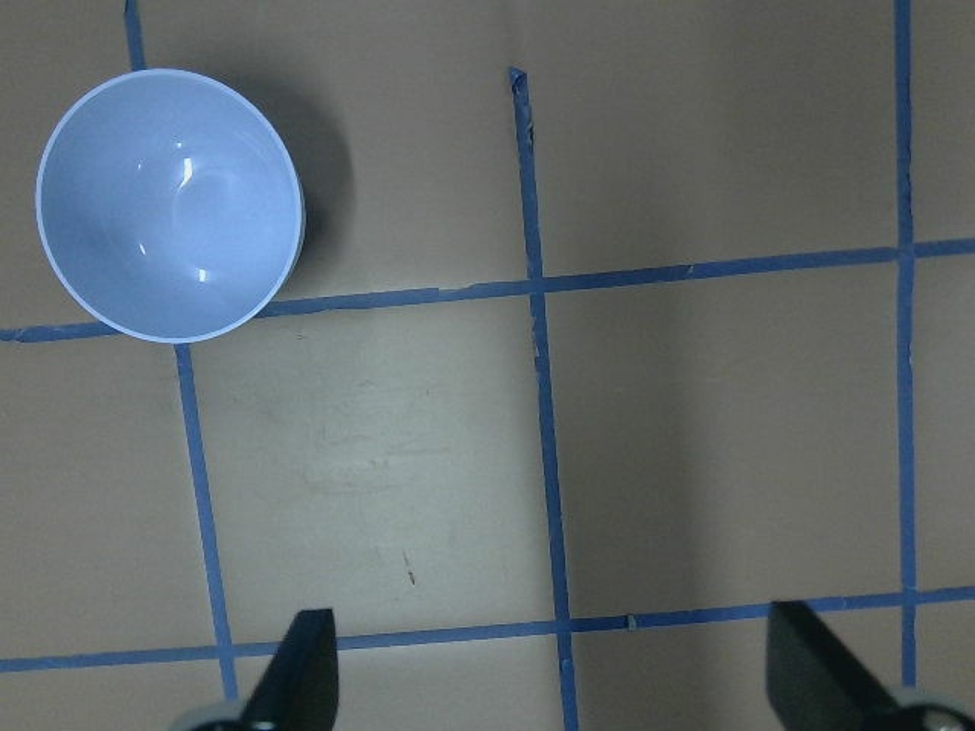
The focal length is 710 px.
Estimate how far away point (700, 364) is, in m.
0.47
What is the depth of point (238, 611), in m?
0.50
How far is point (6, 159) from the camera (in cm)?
46.0
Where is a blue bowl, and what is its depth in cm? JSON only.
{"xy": [171, 206], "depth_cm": 45.2}
